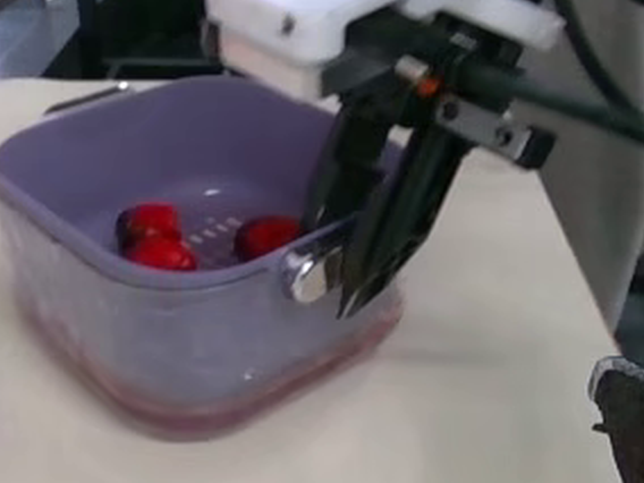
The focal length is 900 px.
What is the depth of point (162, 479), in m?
0.321
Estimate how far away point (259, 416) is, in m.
0.346
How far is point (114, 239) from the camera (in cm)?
42.7
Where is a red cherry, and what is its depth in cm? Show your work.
Location: (175, 250)
Opposite edges: (131, 248), (193, 257)
Apparent size = sqrt((193 - 131)^2 + (257 - 248)^2) = 63 px
Real size: about 2.9 cm
Depth = focal length * real size / apparent size = 900 * 2.9 / 63 = 41.4 cm
